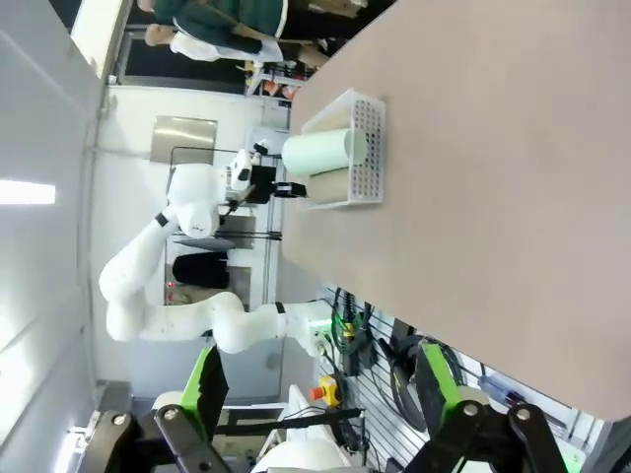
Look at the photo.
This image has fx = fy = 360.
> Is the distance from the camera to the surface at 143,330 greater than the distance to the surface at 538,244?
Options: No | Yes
Yes
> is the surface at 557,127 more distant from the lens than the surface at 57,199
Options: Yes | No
No
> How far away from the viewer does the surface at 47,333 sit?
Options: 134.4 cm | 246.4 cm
246.4 cm
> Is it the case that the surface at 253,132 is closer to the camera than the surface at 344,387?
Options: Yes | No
No
